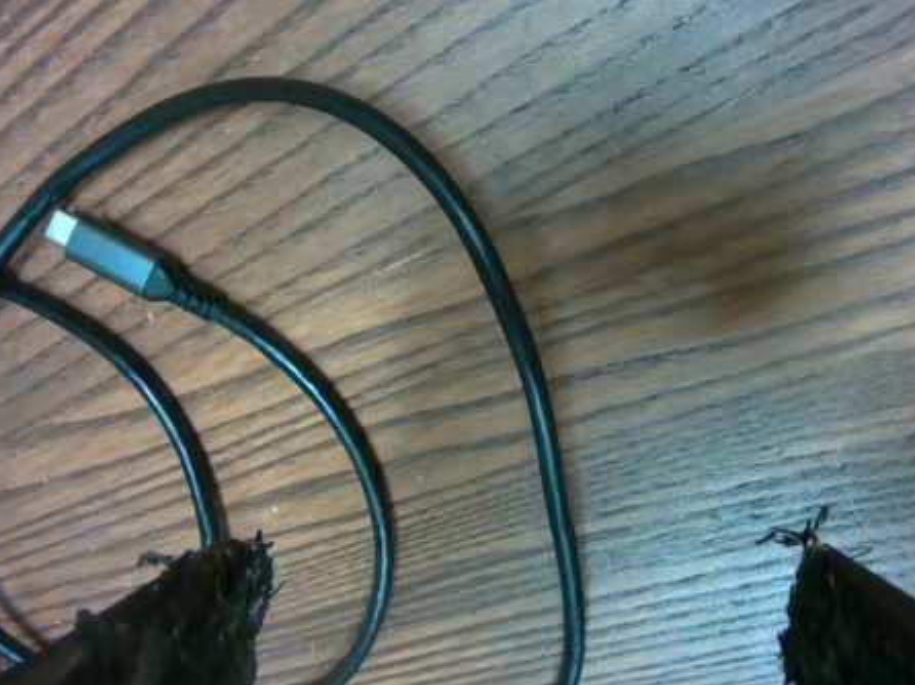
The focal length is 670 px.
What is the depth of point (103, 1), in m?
0.143
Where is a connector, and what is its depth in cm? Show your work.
Location: (120, 257)
Edges: (49, 222), (177, 286)
Size in the image = √((177 − 49)² + (286 − 222)²) = 143 px
True size ≈ 3.4 cm
Distance from the camera = focal length × true size / size in the image = 670 × 3.4 / 143 = 15.9 cm
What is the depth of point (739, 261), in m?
0.134
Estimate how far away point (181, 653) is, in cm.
7.1
